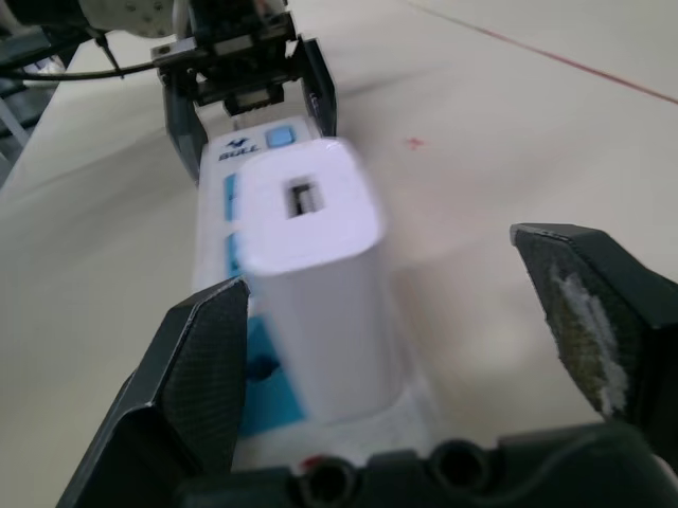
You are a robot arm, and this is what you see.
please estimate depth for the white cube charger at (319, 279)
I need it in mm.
That's 72 millimeters.
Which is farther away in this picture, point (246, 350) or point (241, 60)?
It's point (241, 60).
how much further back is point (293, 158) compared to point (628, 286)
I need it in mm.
About 34 millimeters further away.
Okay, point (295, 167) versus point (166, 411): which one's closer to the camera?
It's point (166, 411).
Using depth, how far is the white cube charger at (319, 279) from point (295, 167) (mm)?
Approximately 32 millimeters.
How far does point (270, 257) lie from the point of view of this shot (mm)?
Its depth is about 70 millimeters.
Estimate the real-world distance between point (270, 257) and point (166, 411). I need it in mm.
Somewhere around 28 millimeters.
